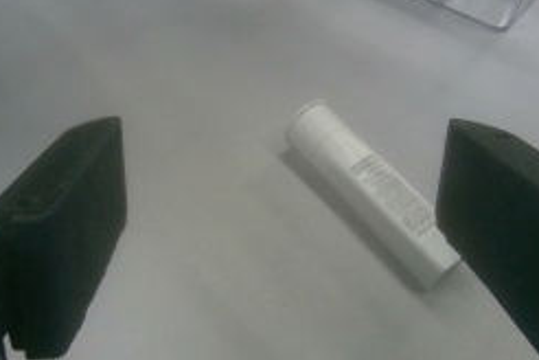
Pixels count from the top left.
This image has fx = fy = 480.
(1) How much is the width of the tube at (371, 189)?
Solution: Measured across, the tube at (371, 189) comes to 2.3 centimeters.
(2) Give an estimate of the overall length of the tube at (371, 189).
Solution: Lengthwise, the tube at (371, 189) comes in at around 8.7 centimeters.
